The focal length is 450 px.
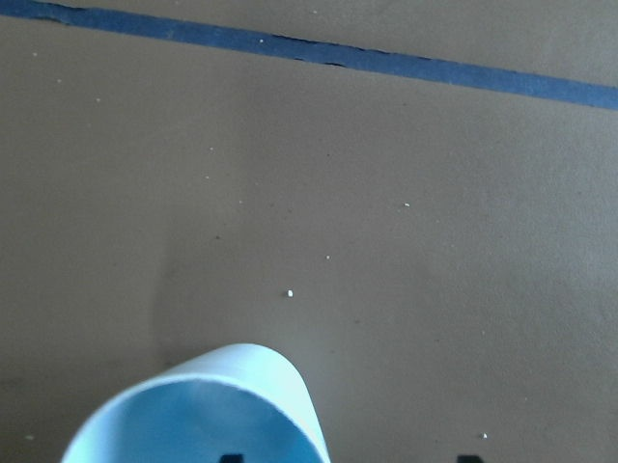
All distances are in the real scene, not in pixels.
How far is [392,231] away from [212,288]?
84 mm

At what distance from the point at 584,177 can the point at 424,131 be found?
74 millimetres

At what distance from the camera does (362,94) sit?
0.20 metres

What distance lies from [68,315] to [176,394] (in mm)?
61

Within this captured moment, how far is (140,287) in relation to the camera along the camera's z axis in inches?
7.88

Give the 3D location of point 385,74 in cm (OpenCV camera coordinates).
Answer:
(3.4, -7.0, 20.0)

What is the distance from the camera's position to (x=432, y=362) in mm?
198

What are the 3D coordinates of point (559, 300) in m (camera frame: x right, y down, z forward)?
(0.110, 0.031, 0.197)

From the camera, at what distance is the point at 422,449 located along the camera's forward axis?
197mm

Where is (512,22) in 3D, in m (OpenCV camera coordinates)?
(0.090, -0.093, 0.199)

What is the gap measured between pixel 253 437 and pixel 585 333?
0.505ft

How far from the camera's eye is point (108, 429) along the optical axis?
13.7cm

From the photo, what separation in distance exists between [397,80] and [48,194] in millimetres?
165

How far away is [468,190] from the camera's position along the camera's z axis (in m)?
0.20

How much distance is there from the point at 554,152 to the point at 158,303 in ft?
0.62

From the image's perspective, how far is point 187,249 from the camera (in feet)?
0.66

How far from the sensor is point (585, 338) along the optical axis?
0.20 m

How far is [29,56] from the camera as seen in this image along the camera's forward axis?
0.662 feet
